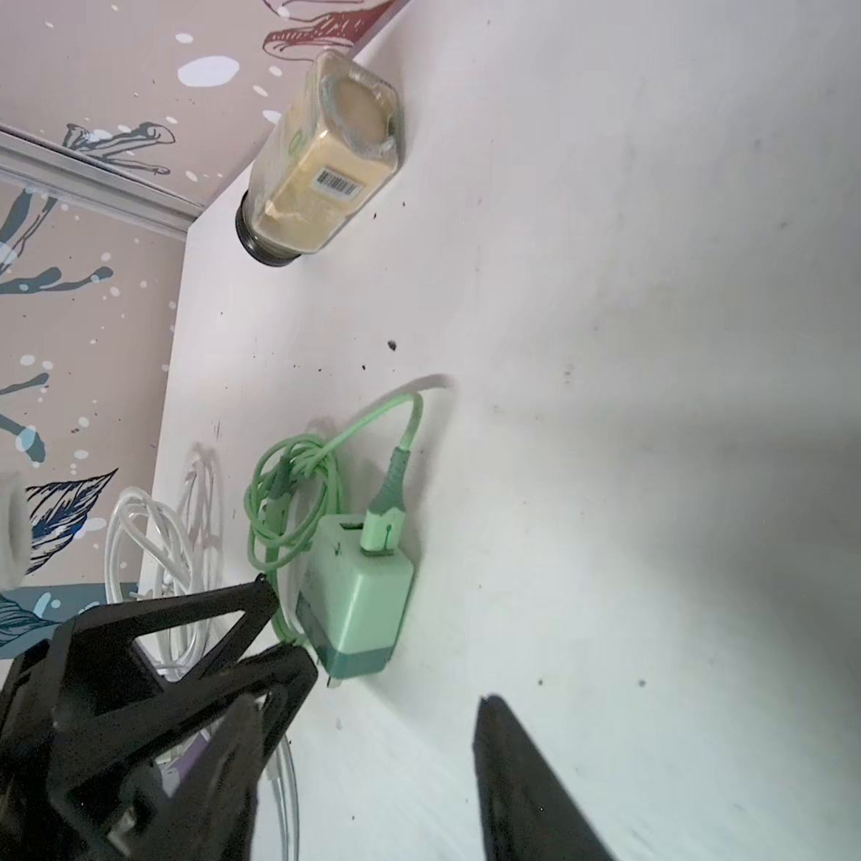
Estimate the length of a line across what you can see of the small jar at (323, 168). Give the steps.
Physical size ≈ 10.8 cm
Edge pixels: (265, 264), (379, 78)
Size in the image = √((379 - 265)² + (264 - 78)²) = 218 px
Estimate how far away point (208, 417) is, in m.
0.441
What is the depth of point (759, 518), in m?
0.102
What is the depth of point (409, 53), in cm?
23.3
